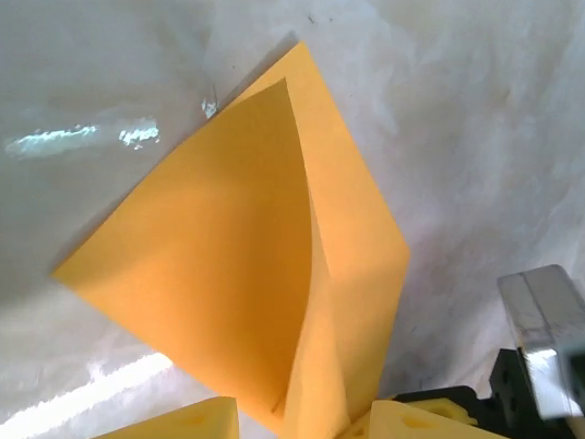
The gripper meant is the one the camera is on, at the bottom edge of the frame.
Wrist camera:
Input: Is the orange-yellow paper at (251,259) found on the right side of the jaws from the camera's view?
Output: Nope
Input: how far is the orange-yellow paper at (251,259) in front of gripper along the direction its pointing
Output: 2.3 inches
